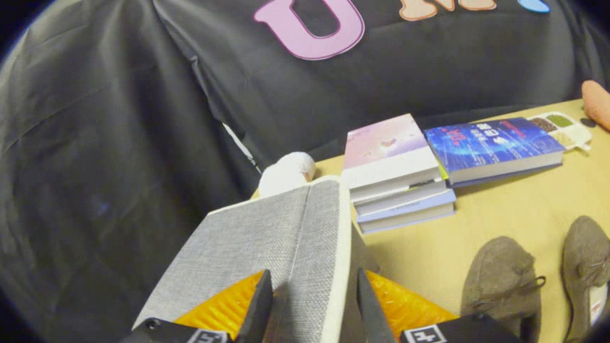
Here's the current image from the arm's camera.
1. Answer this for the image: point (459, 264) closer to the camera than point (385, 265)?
Yes
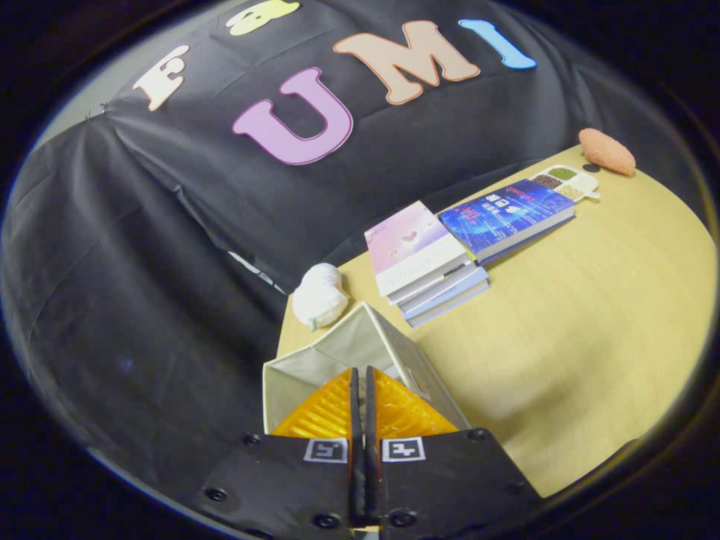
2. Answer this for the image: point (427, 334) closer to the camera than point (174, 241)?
Yes
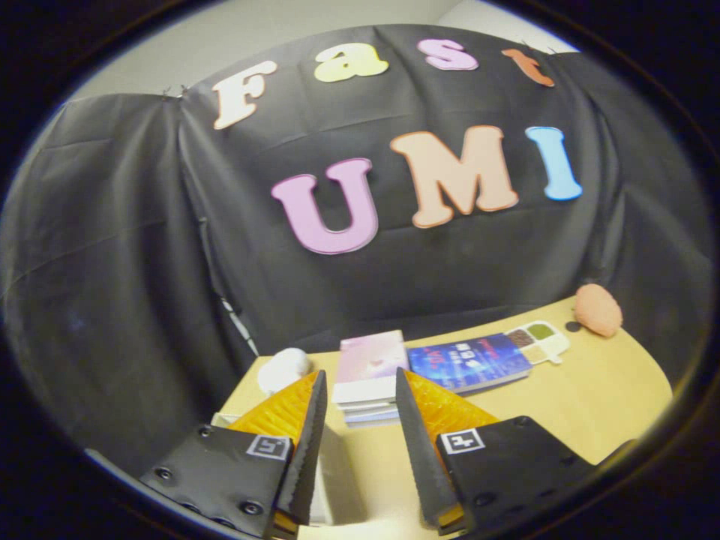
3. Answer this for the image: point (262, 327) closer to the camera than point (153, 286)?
No
